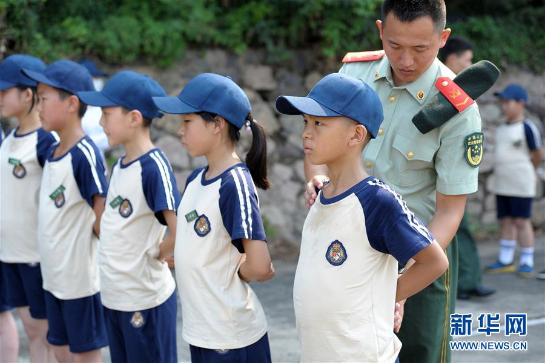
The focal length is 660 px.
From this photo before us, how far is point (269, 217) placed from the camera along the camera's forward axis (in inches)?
284

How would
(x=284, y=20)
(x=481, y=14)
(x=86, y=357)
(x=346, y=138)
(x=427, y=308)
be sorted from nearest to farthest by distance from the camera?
(x=346, y=138)
(x=427, y=308)
(x=86, y=357)
(x=284, y=20)
(x=481, y=14)

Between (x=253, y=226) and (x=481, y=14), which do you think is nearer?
(x=253, y=226)

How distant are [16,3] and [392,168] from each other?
191 inches

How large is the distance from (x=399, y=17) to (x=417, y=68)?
22 centimetres

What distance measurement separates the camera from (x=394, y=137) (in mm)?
2691

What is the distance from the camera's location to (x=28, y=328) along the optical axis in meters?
4.03

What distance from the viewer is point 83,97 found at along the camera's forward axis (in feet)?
11.3

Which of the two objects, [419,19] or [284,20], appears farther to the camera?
[284,20]

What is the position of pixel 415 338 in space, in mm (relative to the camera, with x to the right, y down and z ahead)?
(593, 653, 2727)

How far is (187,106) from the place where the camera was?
2.88 m

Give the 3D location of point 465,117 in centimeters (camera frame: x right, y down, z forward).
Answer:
(75, -25, 255)

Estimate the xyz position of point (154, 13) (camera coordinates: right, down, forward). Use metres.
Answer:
(-1.29, -1.84, 7.19)

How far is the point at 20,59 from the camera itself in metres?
4.08

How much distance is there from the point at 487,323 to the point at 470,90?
9.69 feet

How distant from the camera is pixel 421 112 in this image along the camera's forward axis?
8.39ft

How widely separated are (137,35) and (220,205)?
14.5 ft

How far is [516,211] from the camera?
6730 millimetres

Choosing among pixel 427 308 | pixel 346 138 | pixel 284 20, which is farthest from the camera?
pixel 284 20

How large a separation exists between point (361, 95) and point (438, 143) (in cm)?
48

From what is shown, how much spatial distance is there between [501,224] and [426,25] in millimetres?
4969

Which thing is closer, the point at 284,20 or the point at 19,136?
the point at 19,136

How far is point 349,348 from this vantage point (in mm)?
2254
